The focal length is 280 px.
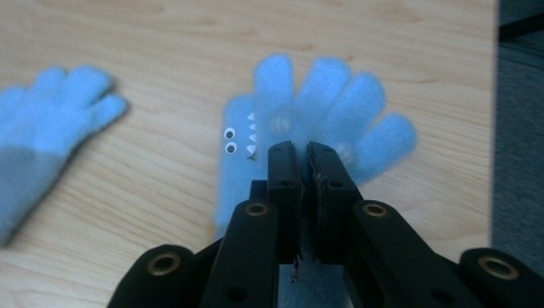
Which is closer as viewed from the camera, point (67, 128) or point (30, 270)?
point (30, 270)

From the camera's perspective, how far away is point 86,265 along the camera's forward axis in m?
0.157

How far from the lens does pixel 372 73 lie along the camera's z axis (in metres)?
0.213

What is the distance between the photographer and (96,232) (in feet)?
0.538

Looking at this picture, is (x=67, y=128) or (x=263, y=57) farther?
(x=263, y=57)

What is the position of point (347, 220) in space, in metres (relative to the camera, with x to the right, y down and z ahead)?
(0.021, 0.019, 0.079)

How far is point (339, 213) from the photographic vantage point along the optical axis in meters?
0.079

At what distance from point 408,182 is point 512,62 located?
1.190m

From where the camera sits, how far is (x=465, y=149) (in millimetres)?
188

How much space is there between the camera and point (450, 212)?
0.170 metres

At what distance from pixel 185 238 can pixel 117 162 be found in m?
0.070

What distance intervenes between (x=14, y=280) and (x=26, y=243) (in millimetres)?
20

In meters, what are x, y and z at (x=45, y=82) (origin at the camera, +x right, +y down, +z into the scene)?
(-0.162, -0.051, 0.199)

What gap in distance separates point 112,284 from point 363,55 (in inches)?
9.06

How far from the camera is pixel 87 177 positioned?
17.8 centimetres

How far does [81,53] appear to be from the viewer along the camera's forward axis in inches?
8.64

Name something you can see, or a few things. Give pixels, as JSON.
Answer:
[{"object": "blue glove", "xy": [321, 109]}]

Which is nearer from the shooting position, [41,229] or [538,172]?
[41,229]
